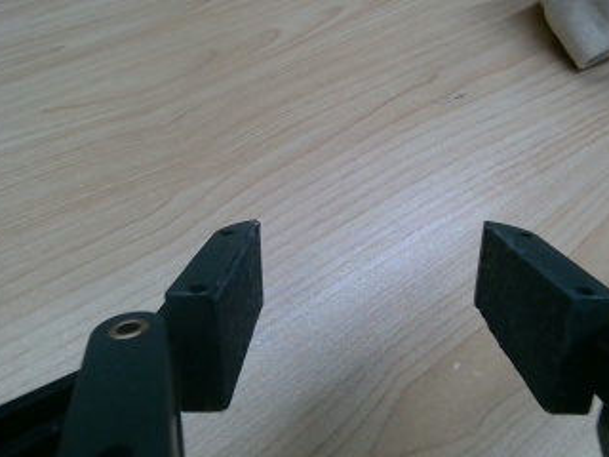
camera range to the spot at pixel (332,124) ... 208 mm
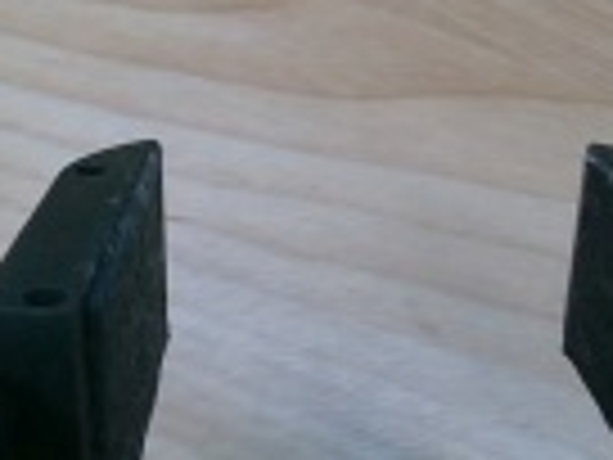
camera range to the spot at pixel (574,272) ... 106 mm
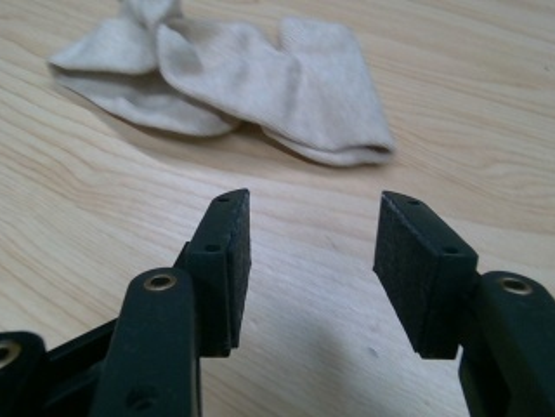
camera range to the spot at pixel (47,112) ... 183 mm
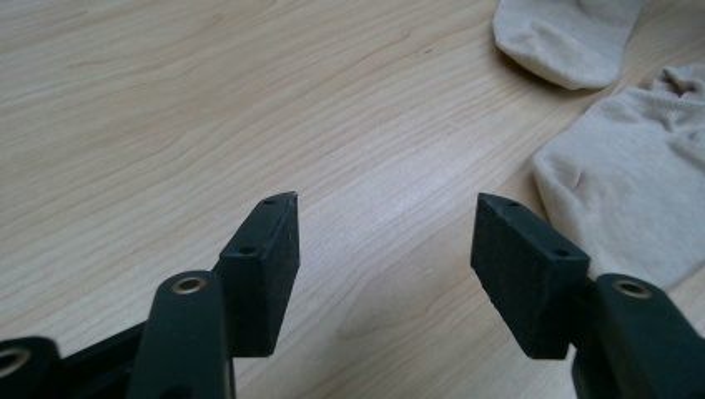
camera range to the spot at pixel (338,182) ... 173 mm
